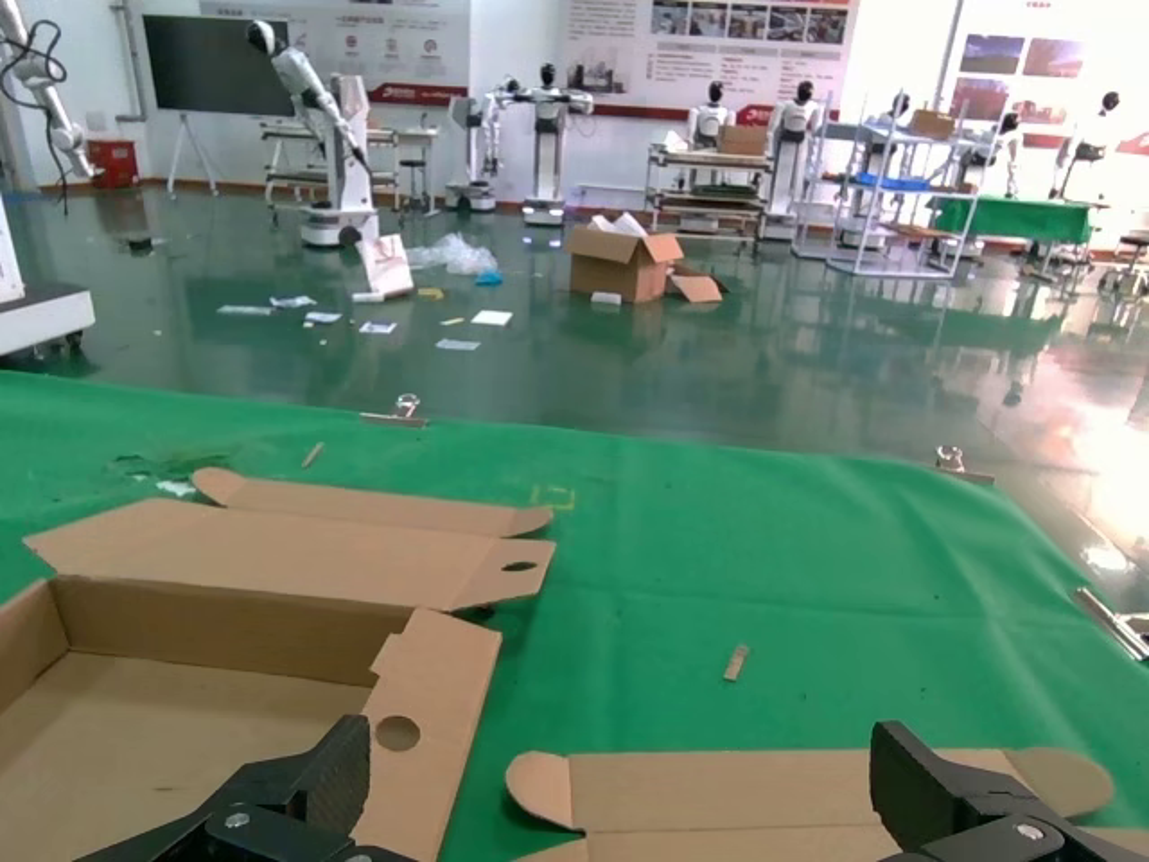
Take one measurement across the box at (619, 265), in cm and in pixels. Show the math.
Actual size ≈ 56.8 cm
Edge pixels: (571, 261), (666, 270)
Size in pixels = √((666 − 571)² + (270 − 261)²) = 95 px
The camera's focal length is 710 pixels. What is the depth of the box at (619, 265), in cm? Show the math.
Depth = focal length × actual size ÷ size in pixels = 710 × 56.8 ÷ 95 = 424.5 cm
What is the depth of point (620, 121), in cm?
550.1
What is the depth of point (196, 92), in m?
5.55
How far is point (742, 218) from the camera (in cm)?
536.2
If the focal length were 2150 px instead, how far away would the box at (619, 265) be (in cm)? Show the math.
Depth = focal length × actual size ÷ size in pixels = 2150 × 56.8 ÷ 95 = 1285.5 cm
